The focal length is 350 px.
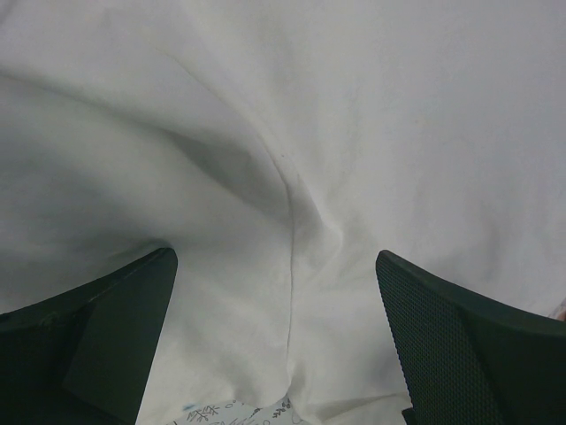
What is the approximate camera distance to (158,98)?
0.408ft

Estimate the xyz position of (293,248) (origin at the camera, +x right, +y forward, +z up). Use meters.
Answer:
(0.009, 0.187, -0.018)

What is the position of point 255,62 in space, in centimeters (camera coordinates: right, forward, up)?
(-0.8, 13.6, 6.0)

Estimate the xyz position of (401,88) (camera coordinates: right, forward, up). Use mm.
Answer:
(65, 180, 66)

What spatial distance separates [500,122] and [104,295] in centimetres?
26.4

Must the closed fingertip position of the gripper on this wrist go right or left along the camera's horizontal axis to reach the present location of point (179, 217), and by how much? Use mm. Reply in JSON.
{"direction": "left", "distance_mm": 40}

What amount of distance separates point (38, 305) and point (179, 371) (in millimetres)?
113

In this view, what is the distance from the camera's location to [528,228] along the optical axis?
1.097 feet

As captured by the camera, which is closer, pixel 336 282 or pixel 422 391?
pixel 422 391

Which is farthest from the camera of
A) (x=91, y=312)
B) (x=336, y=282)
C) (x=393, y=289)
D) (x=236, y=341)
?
(x=336, y=282)

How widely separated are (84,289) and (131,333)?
21mm

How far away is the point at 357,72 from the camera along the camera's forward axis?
162 mm

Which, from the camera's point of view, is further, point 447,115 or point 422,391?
point 447,115

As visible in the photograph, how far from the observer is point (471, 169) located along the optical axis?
0.798 feet

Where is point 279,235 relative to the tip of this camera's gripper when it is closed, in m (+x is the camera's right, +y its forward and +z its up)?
(0.003, 0.029, 0.008)

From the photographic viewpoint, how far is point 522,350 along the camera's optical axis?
61 millimetres

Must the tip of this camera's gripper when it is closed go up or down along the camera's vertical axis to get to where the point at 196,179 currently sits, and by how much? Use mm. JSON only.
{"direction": "up", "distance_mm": 33}

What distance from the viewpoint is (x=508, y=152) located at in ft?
0.851

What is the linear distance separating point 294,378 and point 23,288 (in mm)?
175

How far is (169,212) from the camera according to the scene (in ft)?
0.472

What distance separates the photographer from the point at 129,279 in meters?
0.107

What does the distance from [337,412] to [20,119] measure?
29.8cm

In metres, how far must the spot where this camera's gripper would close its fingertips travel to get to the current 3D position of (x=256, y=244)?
0.026

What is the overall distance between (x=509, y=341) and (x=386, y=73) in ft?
0.470

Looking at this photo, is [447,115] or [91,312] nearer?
[91,312]

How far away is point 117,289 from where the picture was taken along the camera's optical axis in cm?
9.8

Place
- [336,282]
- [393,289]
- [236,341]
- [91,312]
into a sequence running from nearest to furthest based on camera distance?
1. [91,312]
2. [393,289]
3. [236,341]
4. [336,282]
